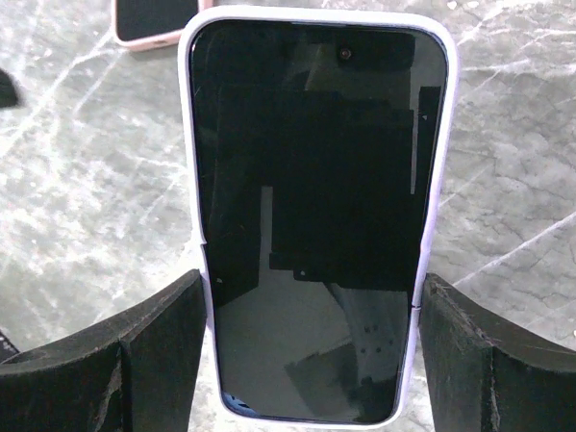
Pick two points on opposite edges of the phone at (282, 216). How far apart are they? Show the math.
Actual span ~ 7.4 cm
Edges: (191, 212), (434, 223)
Span in the image = sqrt((434 - 191)**2 + (223 - 212)**2) = 243 px
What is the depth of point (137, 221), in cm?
28.8
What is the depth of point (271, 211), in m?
0.126
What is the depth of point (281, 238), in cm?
13.0
